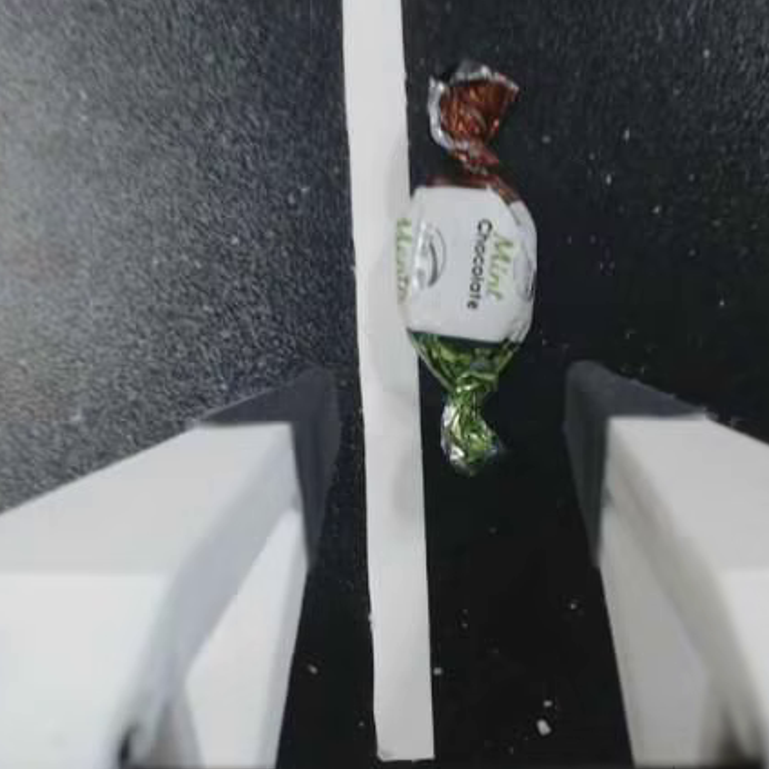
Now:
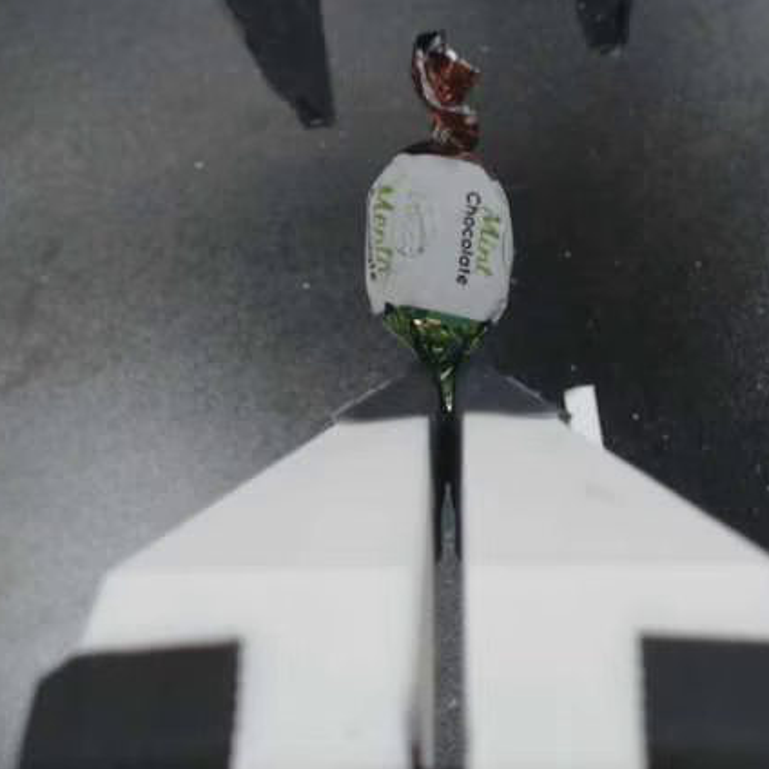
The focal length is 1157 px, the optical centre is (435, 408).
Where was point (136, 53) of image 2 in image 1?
out of view
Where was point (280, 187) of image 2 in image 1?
out of view
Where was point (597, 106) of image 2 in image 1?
out of view
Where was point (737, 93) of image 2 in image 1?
out of view
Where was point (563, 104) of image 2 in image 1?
out of view
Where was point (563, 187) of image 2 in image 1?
out of view
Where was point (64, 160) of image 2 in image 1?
out of view
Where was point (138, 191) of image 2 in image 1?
out of view
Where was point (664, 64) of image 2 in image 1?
out of view
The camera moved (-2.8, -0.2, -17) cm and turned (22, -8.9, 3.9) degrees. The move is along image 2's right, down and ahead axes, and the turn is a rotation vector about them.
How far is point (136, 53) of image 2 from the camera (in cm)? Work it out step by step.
Same point in image 1: out of view, so can't triangulate
Depth ≈ 44.3 cm
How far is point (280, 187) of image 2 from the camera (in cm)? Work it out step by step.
Same point in image 1: out of view, so can't triangulate
Depth ≈ 40.9 cm
